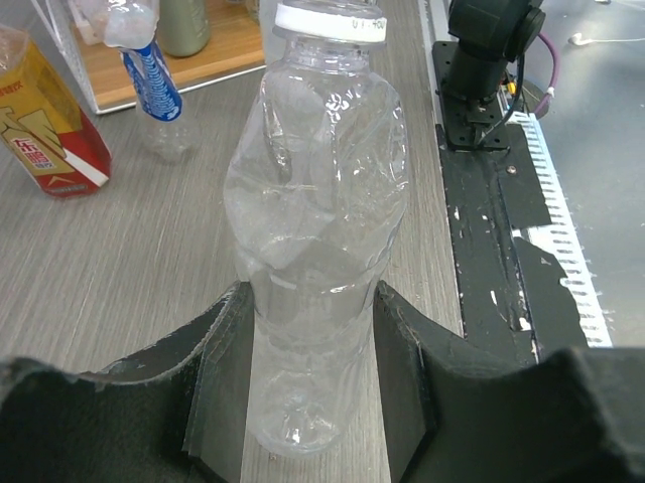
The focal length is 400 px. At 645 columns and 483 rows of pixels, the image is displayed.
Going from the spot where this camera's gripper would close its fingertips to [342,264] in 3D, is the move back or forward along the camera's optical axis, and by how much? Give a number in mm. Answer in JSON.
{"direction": "back", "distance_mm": 21}

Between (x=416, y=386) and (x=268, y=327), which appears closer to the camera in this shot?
(x=416, y=386)

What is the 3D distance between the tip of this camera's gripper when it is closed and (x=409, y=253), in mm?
247

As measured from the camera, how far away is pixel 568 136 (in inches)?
18.49

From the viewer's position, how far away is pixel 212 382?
0.084 metres

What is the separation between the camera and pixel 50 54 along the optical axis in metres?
0.518

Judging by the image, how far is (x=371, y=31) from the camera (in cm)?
10.8

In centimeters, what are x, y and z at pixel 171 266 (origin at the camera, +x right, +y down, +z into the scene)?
(-14.0, 2.1, 36.4)

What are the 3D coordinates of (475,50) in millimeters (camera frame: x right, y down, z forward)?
(165, -210, 425)

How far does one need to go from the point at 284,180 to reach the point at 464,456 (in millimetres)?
89

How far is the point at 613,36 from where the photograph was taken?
22.73 inches

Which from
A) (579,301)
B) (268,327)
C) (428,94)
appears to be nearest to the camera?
(268,327)

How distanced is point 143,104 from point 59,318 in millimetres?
208

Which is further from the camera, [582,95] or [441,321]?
[582,95]

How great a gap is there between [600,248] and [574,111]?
0.672ft

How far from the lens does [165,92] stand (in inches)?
14.04

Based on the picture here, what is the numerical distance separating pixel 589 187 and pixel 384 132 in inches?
16.04

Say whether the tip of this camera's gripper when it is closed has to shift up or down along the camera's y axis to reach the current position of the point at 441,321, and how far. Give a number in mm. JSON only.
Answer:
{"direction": "down", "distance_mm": 50}

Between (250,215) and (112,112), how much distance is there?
0.429 meters

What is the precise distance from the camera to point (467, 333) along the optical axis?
1.114 feet

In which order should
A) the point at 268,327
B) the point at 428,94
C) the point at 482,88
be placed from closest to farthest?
the point at 268,327 < the point at 482,88 < the point at 428,94

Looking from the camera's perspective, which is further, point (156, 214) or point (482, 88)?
point (482, 88)

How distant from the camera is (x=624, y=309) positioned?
0.355 metres

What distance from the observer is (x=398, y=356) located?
0.097 m

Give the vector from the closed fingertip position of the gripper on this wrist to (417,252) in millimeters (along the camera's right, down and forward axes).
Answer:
(94, -10, 231)

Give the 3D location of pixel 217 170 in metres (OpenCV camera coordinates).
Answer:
(-0.114, -0.079, 0.424)

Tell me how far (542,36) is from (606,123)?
148 millimetres
